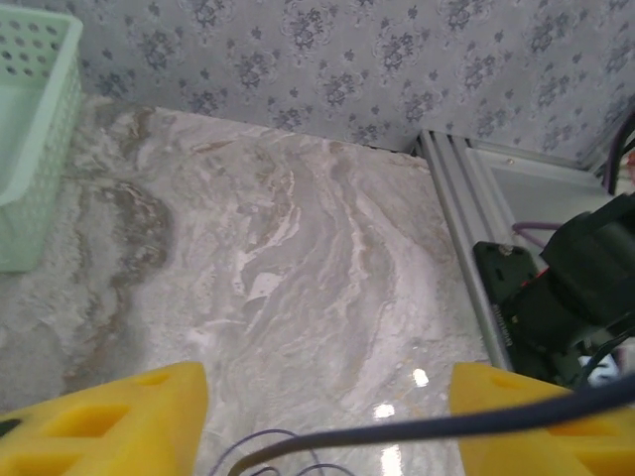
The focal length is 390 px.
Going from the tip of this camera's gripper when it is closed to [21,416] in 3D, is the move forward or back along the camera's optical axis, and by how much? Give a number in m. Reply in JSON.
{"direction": "back", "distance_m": 0.027}

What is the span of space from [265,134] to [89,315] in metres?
0.279

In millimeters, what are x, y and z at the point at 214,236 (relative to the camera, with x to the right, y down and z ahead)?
(-97, -2, 351)

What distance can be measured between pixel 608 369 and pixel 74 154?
1.813 ft

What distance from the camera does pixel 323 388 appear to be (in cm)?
28.8

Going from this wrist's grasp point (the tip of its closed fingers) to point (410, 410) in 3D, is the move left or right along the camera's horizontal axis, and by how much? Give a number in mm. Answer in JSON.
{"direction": "right", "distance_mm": 65}

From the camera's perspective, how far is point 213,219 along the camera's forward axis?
1.193ft

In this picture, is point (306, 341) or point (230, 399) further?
point (306, 341)

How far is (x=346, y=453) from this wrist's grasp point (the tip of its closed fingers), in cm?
20.3

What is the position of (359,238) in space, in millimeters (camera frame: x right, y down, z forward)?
(38, 0, 396)

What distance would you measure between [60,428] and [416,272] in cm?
35.0

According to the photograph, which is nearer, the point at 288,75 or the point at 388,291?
the point at 388,291

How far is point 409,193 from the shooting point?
464 mm

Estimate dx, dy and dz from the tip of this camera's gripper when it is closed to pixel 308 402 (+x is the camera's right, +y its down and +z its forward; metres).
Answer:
(-0.012, 0.082, 0.185)

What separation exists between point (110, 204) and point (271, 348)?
0.194m

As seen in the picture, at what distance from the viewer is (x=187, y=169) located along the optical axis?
1.300ft

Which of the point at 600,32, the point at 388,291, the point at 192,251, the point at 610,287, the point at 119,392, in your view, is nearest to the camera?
the point at 119,392

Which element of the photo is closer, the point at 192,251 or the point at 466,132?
the point at 192,251

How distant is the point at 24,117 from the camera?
0.376 m

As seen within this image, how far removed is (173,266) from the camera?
0.321 metres

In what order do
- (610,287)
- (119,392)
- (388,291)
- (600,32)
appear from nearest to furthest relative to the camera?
(119,392)
(610,287)
(388,291)
(600,32)

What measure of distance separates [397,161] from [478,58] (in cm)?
16.8

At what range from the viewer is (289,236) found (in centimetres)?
37.3

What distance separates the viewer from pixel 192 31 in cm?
45.6

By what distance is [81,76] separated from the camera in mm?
477

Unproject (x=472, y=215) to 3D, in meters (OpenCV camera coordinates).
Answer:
(0.180, -0.027, 0.464)

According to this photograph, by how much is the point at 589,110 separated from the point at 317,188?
434mm
